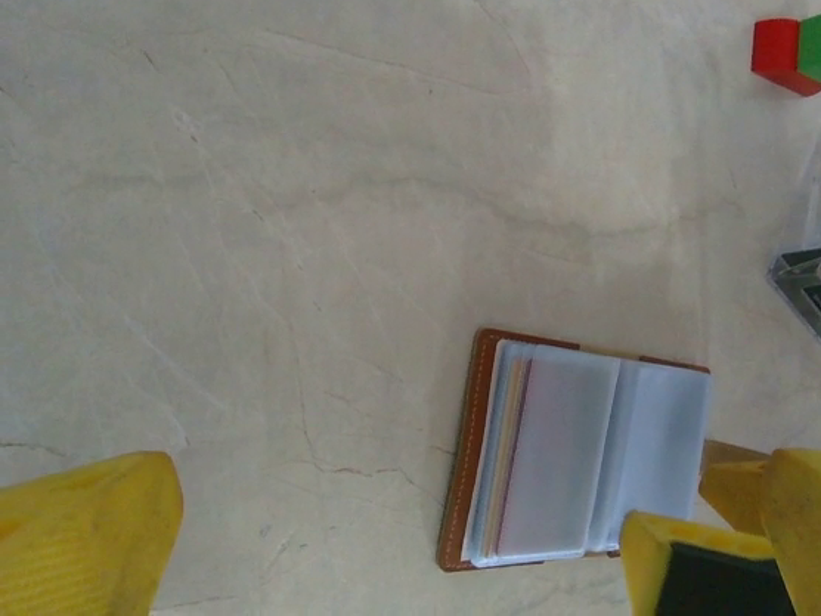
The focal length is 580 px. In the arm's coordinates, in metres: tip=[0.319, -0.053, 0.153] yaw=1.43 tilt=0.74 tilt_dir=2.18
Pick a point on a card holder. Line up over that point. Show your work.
Card holder: pixel (576, 461)
Where the gripper would land: (254, 372)
Error right in the image ~ 0.147 m
Error up in the image ~ -0.055 m
Image right, in the arm's axes = (cos(yaw), sin(yaw)) = (cos(1.43), sin(1.43)) = (0.140, 0.990)
Image up, in the arm's axes = (-sin(yaw), cos(yaw)) = (-0.990, 0.140)
Move = error right * image right + error up * image up = 0.147 * (0.140, 0.990) + (-0.055) * (-0.990, 0.140) = (0.075, 0.138) m
New position = tip + move = (0.319, -0.053) + (0.075, 0.138) = (0.394, 0.085) m
Distance to move = sqrt(0.075**2 + 0.138**2) = 0.157 m
Already lined up (within 0.02 m)? 0.157 >= 0.02, so no
